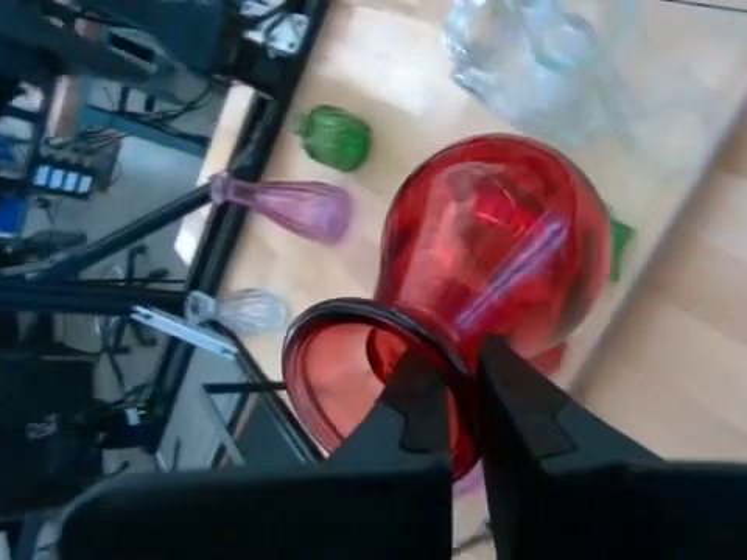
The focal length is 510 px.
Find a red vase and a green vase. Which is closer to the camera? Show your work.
Red vase: pixel (495, 262), depth ≈ 11.6 cm
Green vase: pixel (333, 131), depth ≈ 54.6 cm
Compare the depths: 11.6 < 54.6
Answer: red vase
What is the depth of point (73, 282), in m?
0.640
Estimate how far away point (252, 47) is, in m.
0.643
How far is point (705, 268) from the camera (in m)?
0.329
